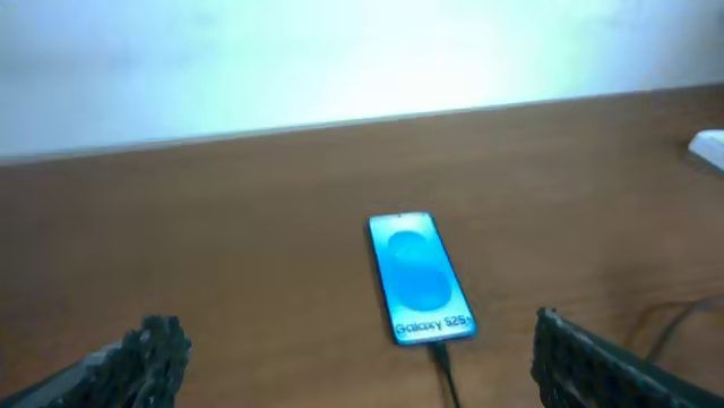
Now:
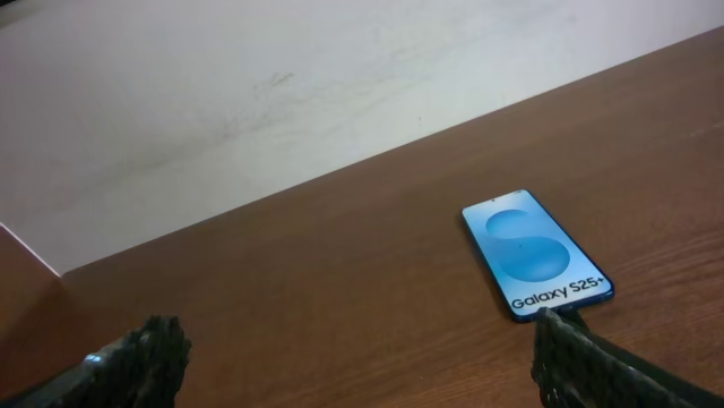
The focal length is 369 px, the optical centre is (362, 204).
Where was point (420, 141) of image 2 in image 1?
[342, 124]
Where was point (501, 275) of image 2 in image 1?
[392, 298]
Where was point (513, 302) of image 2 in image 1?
[396, 326]
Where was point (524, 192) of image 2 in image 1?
[427, 215]
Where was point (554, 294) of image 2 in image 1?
[431, 325]
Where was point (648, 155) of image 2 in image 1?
[527, 206]
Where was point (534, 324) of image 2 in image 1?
[410, 349]
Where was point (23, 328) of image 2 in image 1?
out of view
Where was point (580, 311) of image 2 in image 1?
[448, 344]
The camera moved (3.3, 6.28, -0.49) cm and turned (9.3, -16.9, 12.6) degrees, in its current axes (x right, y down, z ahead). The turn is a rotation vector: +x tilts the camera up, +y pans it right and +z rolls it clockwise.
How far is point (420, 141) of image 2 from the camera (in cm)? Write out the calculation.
Same point in image 1: (342, 124)
Lens distortion: small
Without the rotation = (342, 124) rotated by (-9.3, 16.9, -12.6) degrees = (441, 178)
Disparity in y = 178 - 141 = 37 px
Pixels from centre = 178 - 204 = -26 px
Depth = (focal length * move down - pixels from centre * move ahead) / disparity = (369 * 6.28 - (-26) * (-0.49)) / 37 = (2317.32 - 12.74) / 37 = 2304.58 / 37 = 62.3 cm
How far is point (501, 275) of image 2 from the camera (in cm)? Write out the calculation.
Same point in image 1: (392, 298)
Lens distortion: small
Without the rotation = (392, 298) rotated by (-9.3, 16.9, -12.6) degrees = (543, 353)
Disparity in y = 353 - 275 = 78 px
Pixels from centre = 353 - 204 = 149 px
Depth = (focal length * move down - pixels from centre * move ahead) / disparity = (369 * 6.28 - 149 * (-0.49)) / 78 = (2317.32 - (-73.01)) / 78 = 2390.33 / 78 = 30.6 cm
